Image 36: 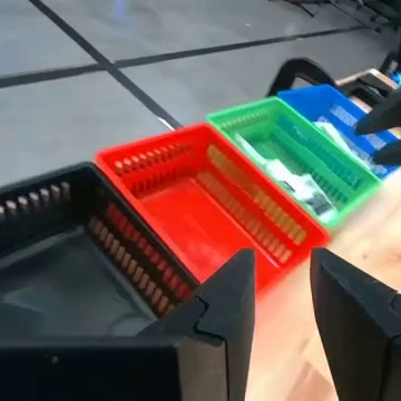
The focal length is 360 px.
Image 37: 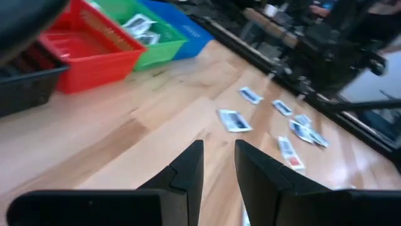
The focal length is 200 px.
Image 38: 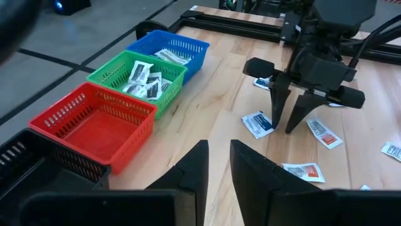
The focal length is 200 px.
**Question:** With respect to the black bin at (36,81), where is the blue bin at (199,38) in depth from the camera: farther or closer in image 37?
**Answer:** Farther.

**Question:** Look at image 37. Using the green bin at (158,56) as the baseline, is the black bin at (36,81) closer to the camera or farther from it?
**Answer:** Closer.

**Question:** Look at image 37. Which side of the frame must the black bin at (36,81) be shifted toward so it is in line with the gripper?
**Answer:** Right.

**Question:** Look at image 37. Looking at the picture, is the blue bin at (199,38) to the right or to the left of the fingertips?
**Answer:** Left.

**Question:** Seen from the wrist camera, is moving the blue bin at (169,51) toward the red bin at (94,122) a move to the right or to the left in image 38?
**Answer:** Left.

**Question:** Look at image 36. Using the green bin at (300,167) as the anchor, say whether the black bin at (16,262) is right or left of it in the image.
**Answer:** Left.

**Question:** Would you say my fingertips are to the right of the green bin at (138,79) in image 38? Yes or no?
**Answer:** Yes.

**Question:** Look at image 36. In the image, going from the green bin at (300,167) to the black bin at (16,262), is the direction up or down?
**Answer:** Down.

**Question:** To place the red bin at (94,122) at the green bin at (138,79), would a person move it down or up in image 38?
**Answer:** Up.

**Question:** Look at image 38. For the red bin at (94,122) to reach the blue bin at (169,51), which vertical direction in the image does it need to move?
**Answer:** Up.

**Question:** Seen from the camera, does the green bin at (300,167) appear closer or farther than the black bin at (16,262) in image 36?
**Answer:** Farther.

